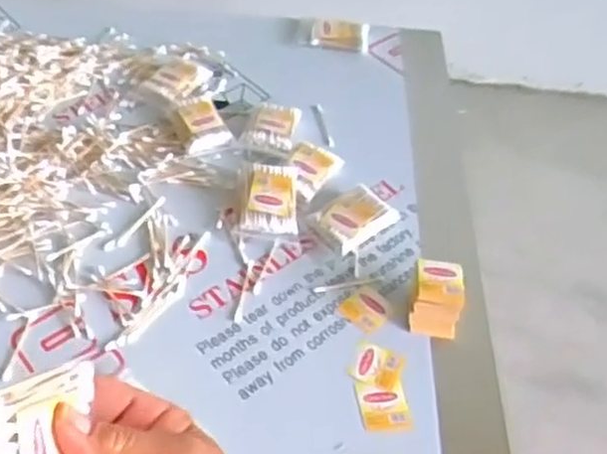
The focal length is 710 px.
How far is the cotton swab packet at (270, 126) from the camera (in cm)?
81.0
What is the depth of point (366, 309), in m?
0.66
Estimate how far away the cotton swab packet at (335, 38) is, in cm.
94.5
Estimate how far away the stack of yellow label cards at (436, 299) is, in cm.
65.2
